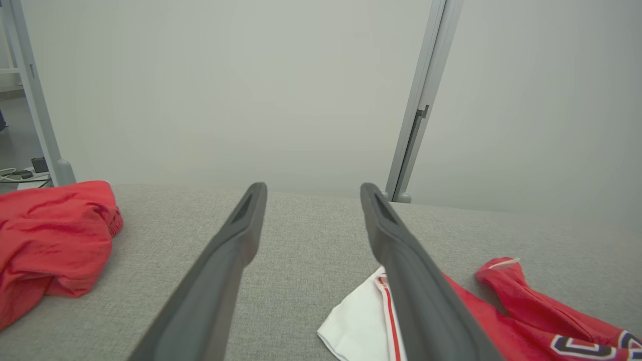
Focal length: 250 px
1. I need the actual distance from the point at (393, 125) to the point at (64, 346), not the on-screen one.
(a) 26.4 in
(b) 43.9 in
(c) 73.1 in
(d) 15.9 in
(a)
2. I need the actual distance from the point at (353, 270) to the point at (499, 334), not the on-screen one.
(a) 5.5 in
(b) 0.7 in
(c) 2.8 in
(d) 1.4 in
(a)
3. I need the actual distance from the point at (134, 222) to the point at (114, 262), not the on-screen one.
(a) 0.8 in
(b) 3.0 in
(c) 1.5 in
(b)
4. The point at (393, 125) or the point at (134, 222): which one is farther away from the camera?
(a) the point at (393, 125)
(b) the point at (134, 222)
(a)
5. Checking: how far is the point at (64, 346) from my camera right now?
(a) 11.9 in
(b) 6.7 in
(b)
